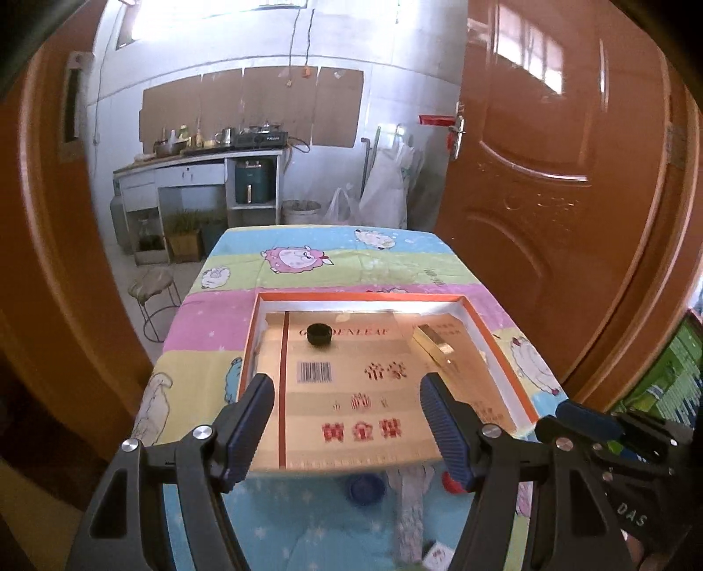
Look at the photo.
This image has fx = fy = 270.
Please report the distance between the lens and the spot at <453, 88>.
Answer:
154.1 centimetres.
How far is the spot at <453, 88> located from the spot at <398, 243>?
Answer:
203.7 centimetres.
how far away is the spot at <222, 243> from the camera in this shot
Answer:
52.5 centimetres.
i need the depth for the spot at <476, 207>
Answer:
82.7 centimetres.
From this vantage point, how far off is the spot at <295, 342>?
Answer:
31.2 centimetres.
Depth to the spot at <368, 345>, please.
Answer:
32.2 centimetres.
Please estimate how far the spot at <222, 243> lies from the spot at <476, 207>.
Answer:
80.8 centimetres.
